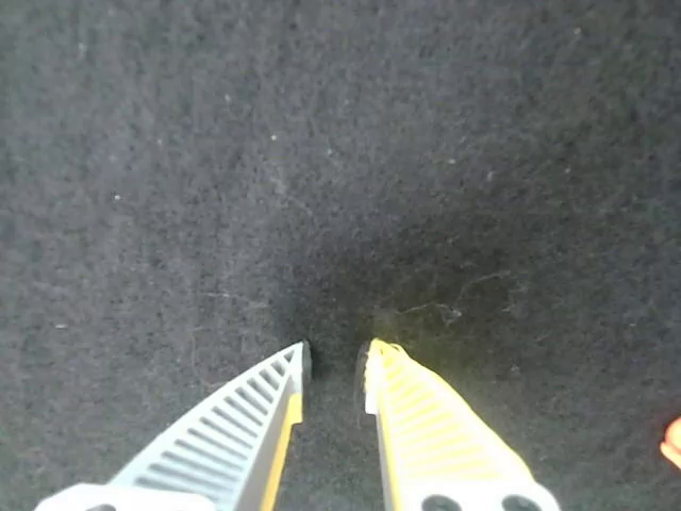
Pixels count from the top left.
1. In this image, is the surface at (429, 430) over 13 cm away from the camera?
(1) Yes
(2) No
2
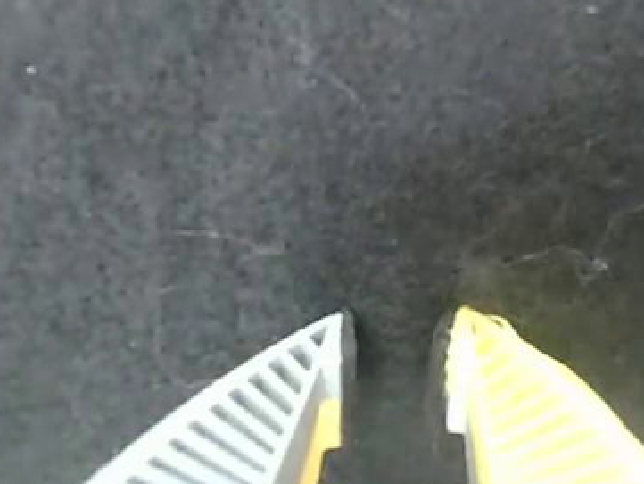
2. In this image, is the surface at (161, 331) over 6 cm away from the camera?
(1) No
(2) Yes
2
